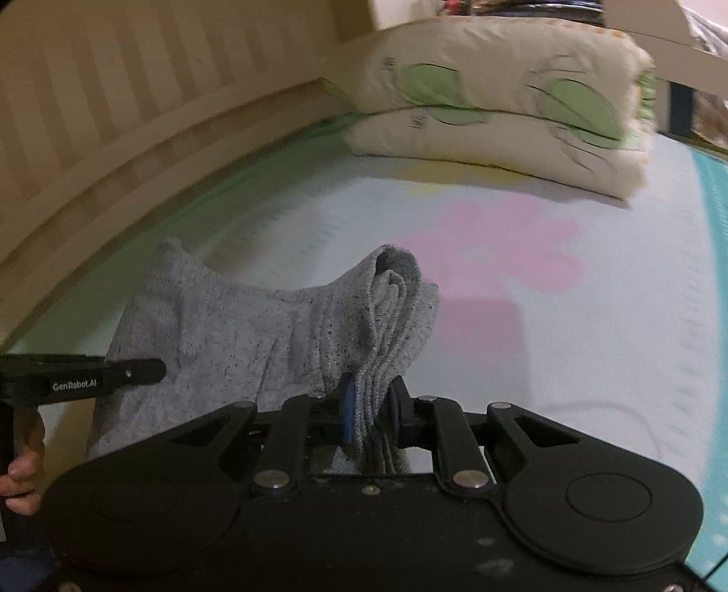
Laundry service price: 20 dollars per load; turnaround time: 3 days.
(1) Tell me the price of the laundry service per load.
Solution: The laundry service costs 20 dollars per load.
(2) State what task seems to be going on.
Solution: Handling or folding a cloth item on a bed.
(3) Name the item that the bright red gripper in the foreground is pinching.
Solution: Grey fabric, but the gripper is black.
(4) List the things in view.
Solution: In view are a bed with a patterned sheet, a stack of cream bedding with green leaf shapes, a piece of fabric, two grippers, part of a hand and a slatted bed rail.
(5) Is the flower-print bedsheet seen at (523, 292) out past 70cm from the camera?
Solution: no
